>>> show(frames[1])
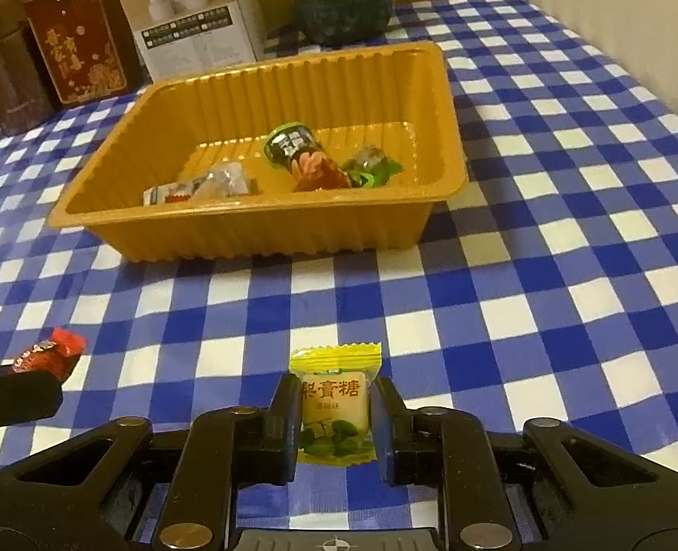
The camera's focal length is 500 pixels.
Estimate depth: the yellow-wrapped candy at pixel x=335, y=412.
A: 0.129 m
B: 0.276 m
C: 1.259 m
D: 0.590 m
A
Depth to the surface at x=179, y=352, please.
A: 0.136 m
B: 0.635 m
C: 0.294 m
C
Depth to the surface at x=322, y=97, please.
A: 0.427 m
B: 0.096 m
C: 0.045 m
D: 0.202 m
A
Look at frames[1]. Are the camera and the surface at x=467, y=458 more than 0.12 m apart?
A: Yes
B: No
B
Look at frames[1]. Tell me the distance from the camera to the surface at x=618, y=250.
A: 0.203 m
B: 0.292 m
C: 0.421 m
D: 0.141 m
B
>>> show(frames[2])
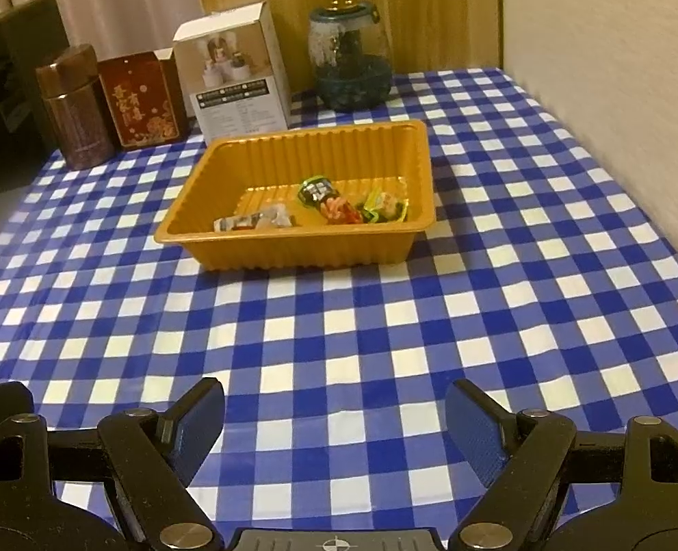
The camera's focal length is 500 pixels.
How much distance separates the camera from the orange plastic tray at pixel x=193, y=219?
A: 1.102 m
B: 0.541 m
B
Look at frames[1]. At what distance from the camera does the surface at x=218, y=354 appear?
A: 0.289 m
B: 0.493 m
A
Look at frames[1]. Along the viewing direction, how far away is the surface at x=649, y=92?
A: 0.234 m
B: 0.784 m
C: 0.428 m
C
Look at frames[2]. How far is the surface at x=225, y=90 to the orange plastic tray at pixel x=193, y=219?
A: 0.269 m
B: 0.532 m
A
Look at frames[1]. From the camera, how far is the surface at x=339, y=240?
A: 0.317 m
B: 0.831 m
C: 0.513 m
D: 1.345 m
A
